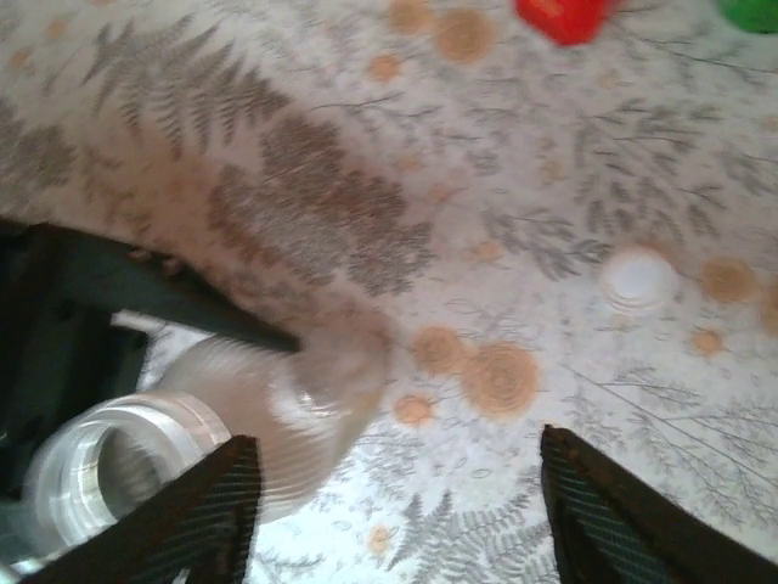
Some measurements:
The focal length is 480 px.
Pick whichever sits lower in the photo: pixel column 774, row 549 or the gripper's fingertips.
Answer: pixel column 774, row 549
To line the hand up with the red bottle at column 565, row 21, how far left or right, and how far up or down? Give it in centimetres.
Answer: right by 9.8 and up by 9.1
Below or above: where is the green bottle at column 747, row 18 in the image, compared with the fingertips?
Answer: above
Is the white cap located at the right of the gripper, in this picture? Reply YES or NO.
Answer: YES
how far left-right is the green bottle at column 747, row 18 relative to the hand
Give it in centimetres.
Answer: right by 20.5
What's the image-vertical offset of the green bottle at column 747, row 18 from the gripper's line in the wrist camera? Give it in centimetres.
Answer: up by 9.2
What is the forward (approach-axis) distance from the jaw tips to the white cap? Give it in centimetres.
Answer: 18.3
